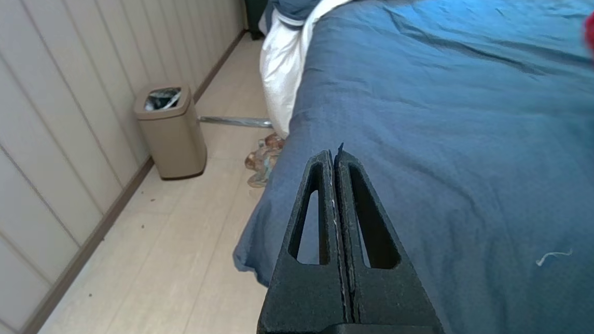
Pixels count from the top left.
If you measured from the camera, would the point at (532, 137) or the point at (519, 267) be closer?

The point at (519, 267).

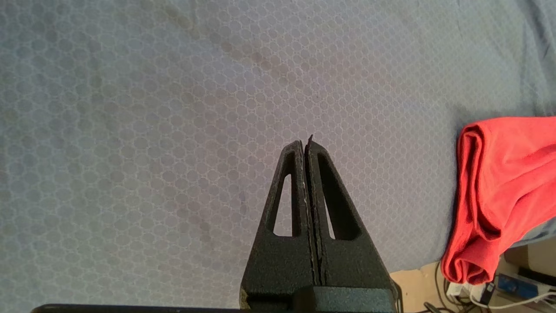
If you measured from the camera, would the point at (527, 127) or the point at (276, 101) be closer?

The point at (276, 101).

